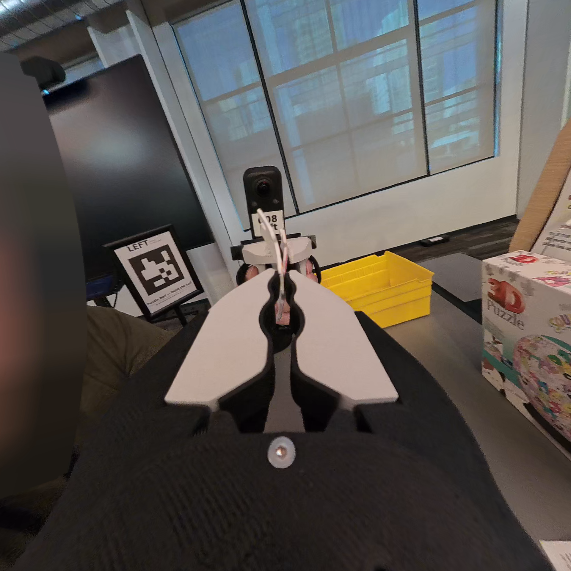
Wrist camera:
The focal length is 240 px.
Kindly provide the distance between point column 110, row 287 and point column 298, row 377.
[a] 3.9 meters [b] 1.9 meters
b
For the log: distance between point column 515, row 157 and point column 475, row 41?
[a] 1.2 meters [b] 0.8 meters
a
Can you tell how far point column 299, row 144 is from the camera?
[a] 2.7 meters [b] 4.9 meters
a
Tell me if point column 515, row 157 is beyond 5 meters from the camera.
[a] Yes [b] No
b
Work out how far point column 110, row 287 is from the camera's viewpoint.
[a] 1.5 meters [b] 0.8 meters
a
I want to know how far point column 475, row 41 is from the camera.
[a] 2.3 meters [b] 7.4 meters [c] 4.1 meters [d] 13.1 meters
a
Give me the range from the camera to point column 308, row 169.
[a] 2.8 meters [b] 5.8 meters [c] 26.0 meters [d] 12.3 meters
a
how far away is point column 80, row 86 from the camera in this shot
[a] 0.9 meters [b] 0.6 meters [c] 1.2 meters [d] 1.8 meters
c
